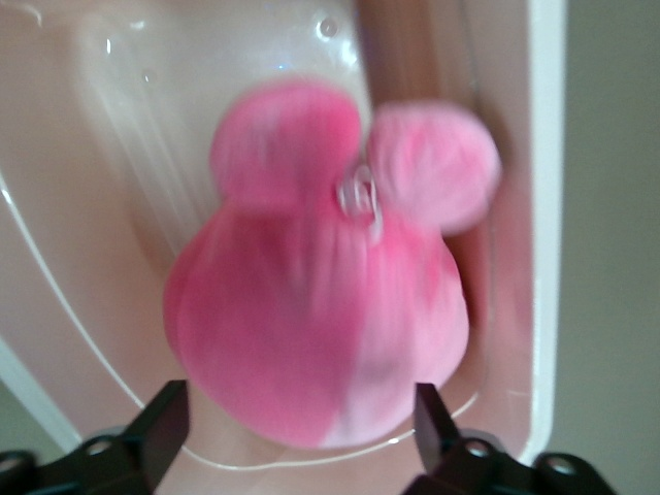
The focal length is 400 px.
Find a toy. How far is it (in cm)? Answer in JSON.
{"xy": [319, 309], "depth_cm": 17.8}
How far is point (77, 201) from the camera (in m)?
0.258
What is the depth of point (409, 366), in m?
0.190
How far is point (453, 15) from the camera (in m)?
0.224
